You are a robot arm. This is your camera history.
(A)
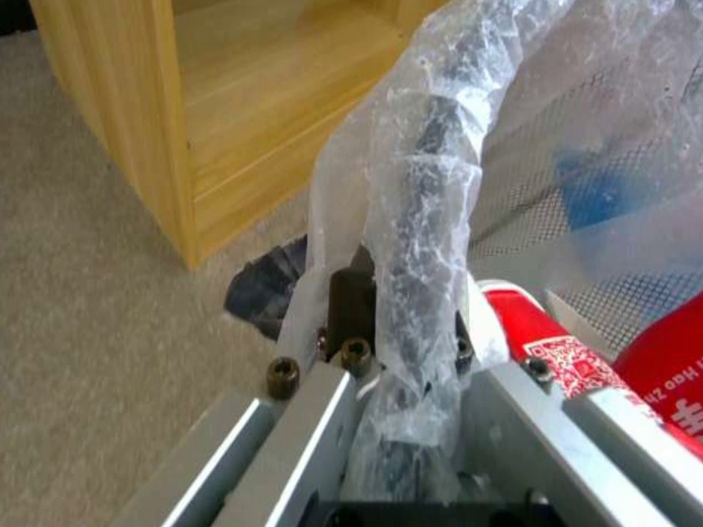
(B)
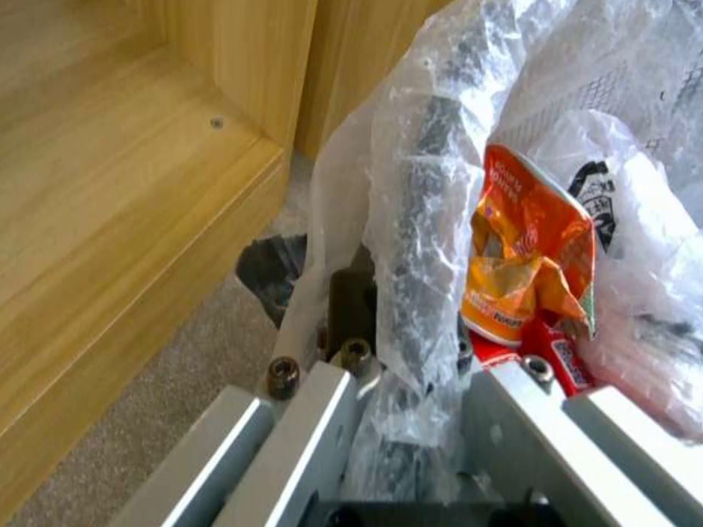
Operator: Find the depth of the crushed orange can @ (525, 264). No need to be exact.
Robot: about 183 millimetres
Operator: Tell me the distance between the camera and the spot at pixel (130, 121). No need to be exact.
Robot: about 380 millimetres
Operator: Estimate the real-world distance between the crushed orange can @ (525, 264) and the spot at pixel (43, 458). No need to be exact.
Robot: about 364 millimetres
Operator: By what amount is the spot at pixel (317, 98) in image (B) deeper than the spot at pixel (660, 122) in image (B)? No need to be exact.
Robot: about 248 millimetres
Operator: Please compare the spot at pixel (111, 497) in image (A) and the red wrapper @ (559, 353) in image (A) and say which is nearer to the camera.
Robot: the red wrapper @ (559, 353) in image (A)
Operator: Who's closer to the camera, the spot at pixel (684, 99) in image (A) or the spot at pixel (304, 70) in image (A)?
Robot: the spot at pixel (684, 99) in image (A)
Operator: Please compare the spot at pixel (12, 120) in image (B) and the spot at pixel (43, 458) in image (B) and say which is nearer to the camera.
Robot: the spot at pixel (43, 458) in image (B)
